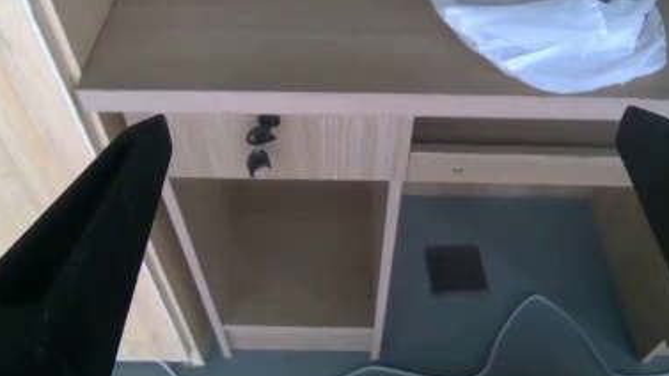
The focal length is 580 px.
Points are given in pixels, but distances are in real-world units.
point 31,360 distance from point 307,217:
100.5 centimetres
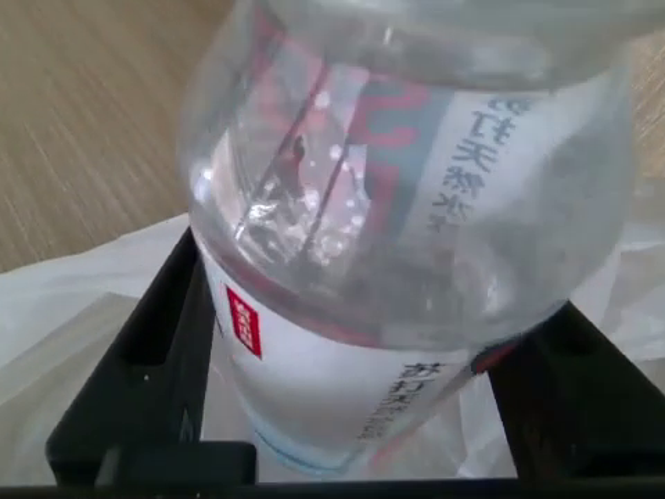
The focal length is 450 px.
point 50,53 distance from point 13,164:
8.7 centimetres
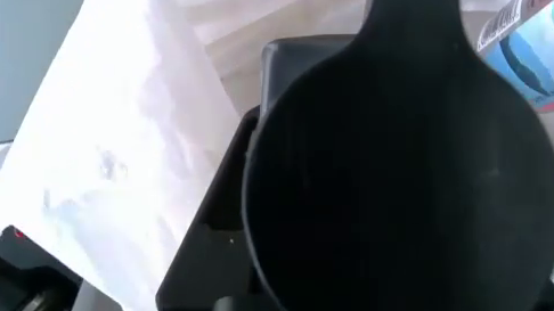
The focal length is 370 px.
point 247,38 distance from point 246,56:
1.0 centimetres
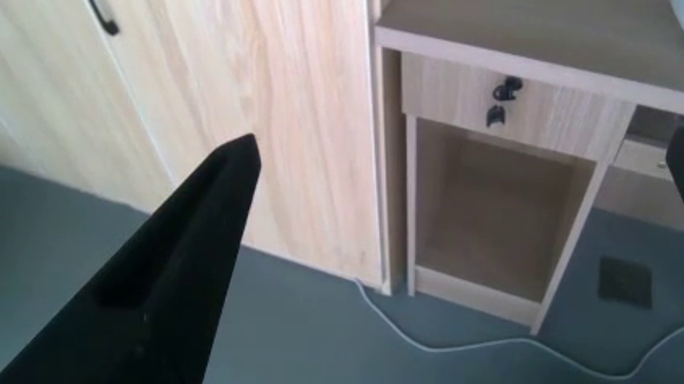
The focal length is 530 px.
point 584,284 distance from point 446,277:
31.5 centimetres
